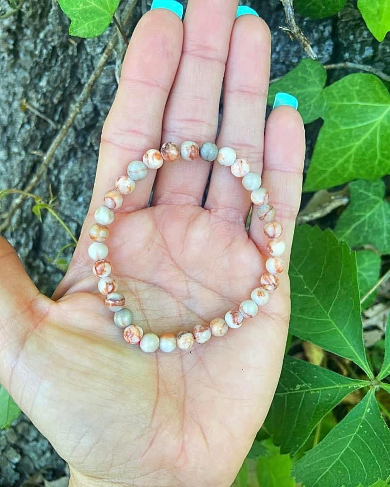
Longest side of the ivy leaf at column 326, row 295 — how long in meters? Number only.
0.060
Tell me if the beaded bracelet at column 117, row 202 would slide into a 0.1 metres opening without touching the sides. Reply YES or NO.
YES
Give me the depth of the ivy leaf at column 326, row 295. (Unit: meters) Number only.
0.291
